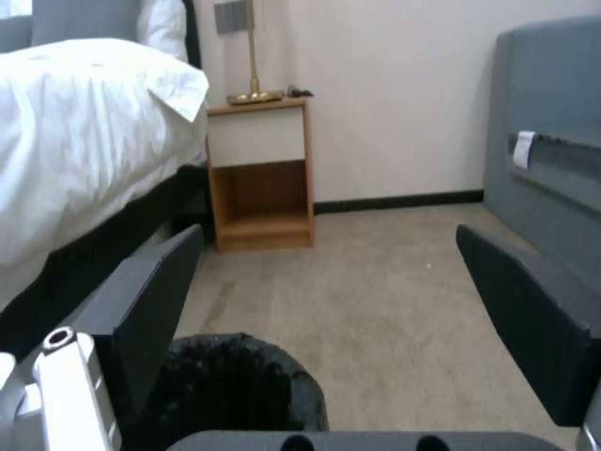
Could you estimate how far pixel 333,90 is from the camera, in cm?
138.5 centimetres
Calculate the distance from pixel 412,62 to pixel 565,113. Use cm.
59.9 centimetres
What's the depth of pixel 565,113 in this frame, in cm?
118.2 centimetres
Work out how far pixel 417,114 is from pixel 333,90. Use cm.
38.9 centimetres
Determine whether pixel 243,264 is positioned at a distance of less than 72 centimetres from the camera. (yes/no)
no
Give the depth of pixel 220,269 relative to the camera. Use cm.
113.5 centimetres
